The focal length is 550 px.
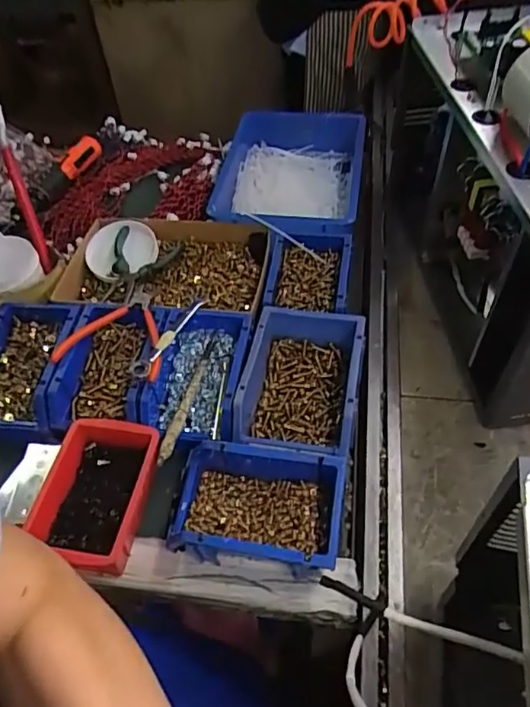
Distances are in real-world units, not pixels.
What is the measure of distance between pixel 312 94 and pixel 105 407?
3.100 ft

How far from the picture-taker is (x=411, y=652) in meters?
0.501

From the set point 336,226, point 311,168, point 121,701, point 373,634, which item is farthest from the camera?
point 311,168

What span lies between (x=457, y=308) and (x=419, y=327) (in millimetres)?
56

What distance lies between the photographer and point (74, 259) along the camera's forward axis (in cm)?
77.7

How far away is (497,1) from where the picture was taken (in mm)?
700

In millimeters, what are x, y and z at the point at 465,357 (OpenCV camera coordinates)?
(251, 5, 686)

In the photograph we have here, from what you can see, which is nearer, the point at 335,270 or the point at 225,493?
the point at 225,493

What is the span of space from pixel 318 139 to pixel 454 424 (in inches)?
20.49

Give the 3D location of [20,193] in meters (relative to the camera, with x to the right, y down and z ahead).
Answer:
(-0.329, -0.216, 0.739)

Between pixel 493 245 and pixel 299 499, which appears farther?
pixel 493 245

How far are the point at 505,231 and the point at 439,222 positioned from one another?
0.178 meters

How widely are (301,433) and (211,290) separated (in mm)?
243

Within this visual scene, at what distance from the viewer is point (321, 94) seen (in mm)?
1218

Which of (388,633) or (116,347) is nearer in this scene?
(388,633)

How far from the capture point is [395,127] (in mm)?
893

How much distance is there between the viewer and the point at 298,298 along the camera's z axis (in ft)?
2.261

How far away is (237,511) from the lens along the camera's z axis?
0.543m

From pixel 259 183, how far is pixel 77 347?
394 mm

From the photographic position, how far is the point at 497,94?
58.4cm

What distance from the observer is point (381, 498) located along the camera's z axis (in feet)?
1.986

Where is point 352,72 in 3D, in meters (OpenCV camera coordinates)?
(0.169, -0.538, 1.052)

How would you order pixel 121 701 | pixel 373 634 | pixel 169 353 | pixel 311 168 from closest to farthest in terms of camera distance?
pixel 121 701 < pixel 373 634 < pixel 169 353 < pixel 311 168
